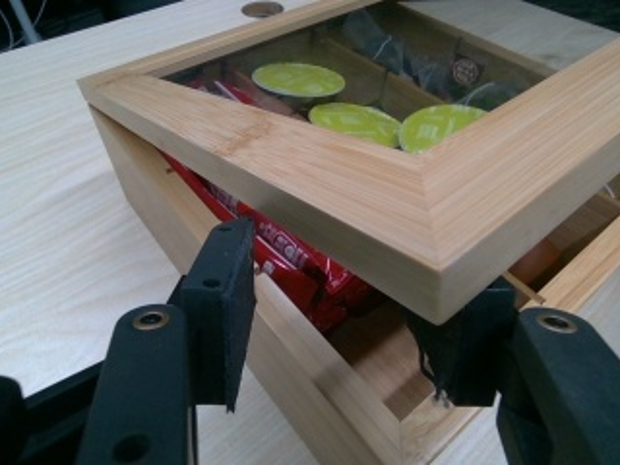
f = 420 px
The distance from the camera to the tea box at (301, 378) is 13.6cm.
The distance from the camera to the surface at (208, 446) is 18.0cm.
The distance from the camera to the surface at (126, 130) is 20.4cm.
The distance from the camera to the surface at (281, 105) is 21.9cm.
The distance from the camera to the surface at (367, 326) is 21.4cm.
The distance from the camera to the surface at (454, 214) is 7.2cm.
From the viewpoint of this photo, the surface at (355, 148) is 9.3cm away.
